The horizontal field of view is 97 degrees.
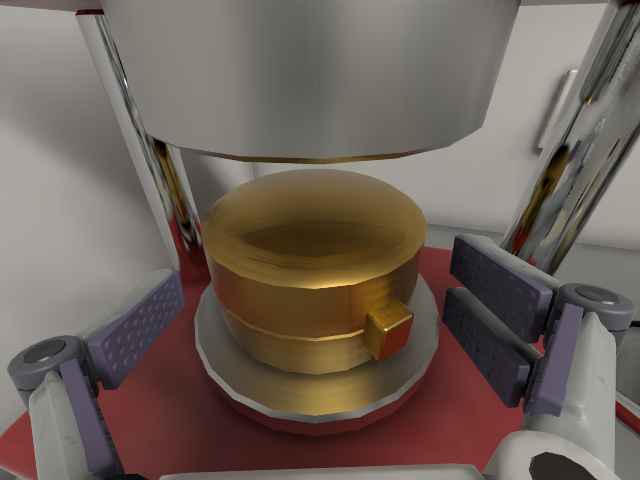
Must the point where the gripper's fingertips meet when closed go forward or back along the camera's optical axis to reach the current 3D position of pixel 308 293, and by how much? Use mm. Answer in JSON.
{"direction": "back", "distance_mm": 34}

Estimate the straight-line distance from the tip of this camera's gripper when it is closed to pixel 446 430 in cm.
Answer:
9.1

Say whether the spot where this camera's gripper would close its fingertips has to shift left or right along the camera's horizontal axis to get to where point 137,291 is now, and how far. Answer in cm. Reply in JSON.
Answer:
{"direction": "left", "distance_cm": 6.6}

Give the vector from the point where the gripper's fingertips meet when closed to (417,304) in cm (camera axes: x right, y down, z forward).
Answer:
(5.7, 1.7, 3.2)

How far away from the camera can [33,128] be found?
0.186 m

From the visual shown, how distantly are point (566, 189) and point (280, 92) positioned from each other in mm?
118

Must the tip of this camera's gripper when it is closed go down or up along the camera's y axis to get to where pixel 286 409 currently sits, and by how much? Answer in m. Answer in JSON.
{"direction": "down", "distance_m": 0.049}

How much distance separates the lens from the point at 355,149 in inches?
2.42

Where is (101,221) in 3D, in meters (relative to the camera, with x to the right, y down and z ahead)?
(-0.186, -0.016, 0.240)

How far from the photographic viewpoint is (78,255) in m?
0.226

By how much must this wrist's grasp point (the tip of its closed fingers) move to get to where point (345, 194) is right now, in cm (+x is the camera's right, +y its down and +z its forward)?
(1.5, -4.3, 1.3)

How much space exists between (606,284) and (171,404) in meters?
0.459

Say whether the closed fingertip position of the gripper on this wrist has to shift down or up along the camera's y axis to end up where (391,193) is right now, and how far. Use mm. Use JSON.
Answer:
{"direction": "up", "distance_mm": 43}

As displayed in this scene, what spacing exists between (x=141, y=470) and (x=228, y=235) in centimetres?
10.7

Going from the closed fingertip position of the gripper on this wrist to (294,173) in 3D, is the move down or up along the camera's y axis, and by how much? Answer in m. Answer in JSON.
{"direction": "up", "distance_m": 0.059}

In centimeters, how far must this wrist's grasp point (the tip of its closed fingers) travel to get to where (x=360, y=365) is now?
4.3

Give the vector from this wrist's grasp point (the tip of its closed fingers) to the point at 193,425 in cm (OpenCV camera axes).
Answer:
(-5.8, 6.8, 0.4)

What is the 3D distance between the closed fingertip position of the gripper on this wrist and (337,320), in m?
0.029

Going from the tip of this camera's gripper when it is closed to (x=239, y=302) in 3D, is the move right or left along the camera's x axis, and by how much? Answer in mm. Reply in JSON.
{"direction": "left", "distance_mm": 29}

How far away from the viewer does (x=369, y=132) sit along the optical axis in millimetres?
60
